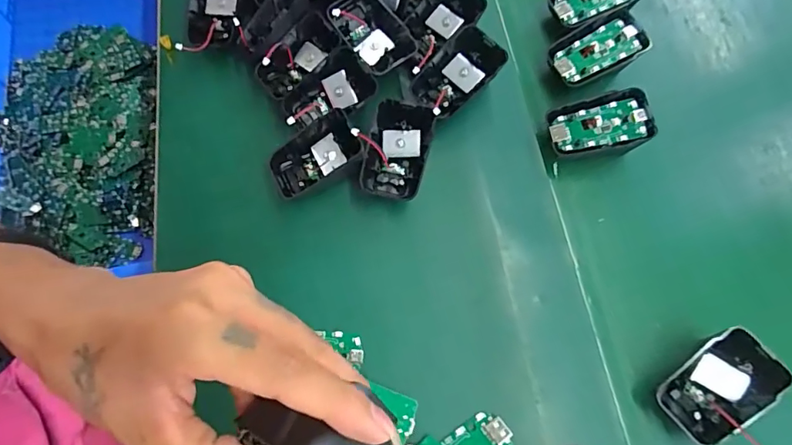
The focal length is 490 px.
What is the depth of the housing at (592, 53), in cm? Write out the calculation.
Edge pixels: (552, 72), (641, 28)
Actual size ~ 8.0 cm
Apparent size = sqrt((641 - 552)**2 + (72 - 28)**2) = 99 px
Distance = focal length * actual size / apparent size = 490 * 8.0 / 99 = 39.6 cm
